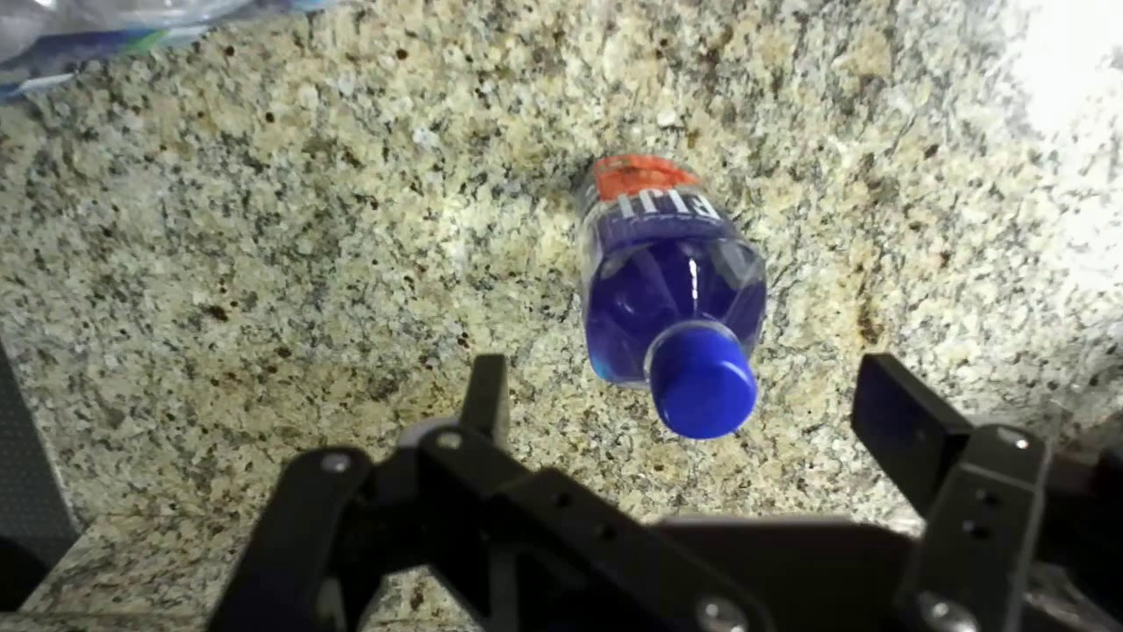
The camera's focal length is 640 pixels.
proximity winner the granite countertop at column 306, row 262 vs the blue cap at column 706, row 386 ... The blue cap.
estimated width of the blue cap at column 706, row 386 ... 2.9 cm.
